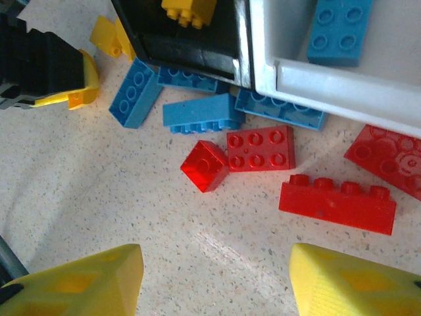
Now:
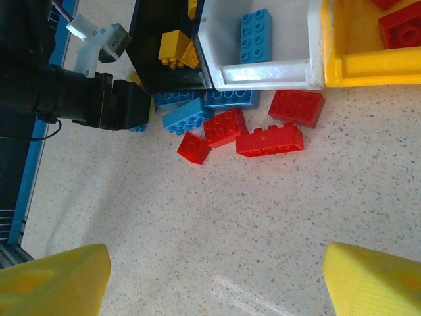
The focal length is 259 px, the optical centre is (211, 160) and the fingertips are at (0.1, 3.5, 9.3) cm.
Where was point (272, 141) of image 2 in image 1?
[345, 212]
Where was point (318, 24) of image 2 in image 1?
out of view
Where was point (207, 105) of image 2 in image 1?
[239, 108]
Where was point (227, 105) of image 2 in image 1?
[274, 120]
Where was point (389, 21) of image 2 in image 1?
out of view
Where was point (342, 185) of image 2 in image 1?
out of view
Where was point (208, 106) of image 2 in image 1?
[240, 110]
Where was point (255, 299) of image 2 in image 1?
out of view
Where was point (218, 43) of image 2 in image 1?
[281, 14]
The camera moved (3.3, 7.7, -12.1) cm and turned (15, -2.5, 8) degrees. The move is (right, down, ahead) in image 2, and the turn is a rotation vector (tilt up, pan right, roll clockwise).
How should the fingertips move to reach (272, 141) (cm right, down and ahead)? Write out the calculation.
Same point in image 1: (345, 212)
Lens distortion: small
With the camera's turn undone = (345, 212) rotated by (-15, 2.5, -8) degrees = (384, 267)
Shift in y = 267 - 141 = 126 px
Pixels from centre = 267 - 160 = 107 px
Depth = (focal length · move down - pixels from centre · move ahead) / shift = (259 · 7.7 - 107 · (-12.1)) / 126 = (1994.3 - (-1294.7)) / 126 = 3289 / 126 = 26.1 cm
Right of the camera = (x - centre x) · depth / focal length = (272 - 211) · 26.1 / 259 = 6.1 cm
Down from the camera = (y - centre y) · depth / focal length = (141 - 160) · 26.1 / 259 = -1.9 cm
Offset = (right, down, depth) - fingertips = (6.1, -1.9, 26.1) - (0.1, 3.5, 9.3) = (6.0, -5.4, 16.8) cm
Is that point where the fingertips would close? no
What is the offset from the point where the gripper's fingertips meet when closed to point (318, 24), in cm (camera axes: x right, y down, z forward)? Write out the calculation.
Same point in image 1: out of view, so can't triangulate
Estimated depth ≈ 20.2 cm
Right of the camera ≈ 8.4 cm
Down from the camera ≈ -10.8 cm
Offset = (right, down, depth) - fingertips = (8.4, -10.8, 20.2) - (0.1, 3.5, 9.3) = (8.3, -14.3, 10.9) cm
Is that point where the fingertips would close? no
